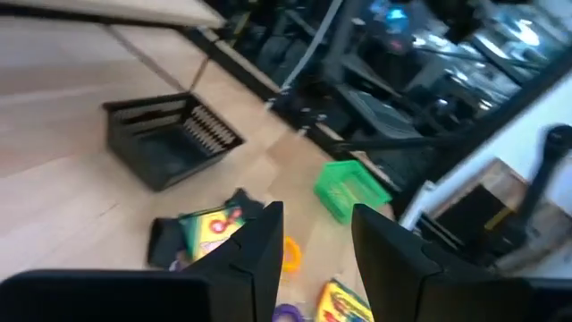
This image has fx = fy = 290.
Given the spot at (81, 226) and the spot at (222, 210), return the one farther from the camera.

spot at (222, 210)

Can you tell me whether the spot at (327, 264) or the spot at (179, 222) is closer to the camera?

spot at (179, 222)

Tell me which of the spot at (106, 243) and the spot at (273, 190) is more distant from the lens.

spot at (273, 190)

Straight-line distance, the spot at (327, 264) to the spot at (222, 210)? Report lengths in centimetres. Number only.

20

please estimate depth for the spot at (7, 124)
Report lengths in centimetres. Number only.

29

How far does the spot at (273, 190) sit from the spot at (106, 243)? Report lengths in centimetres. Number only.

28

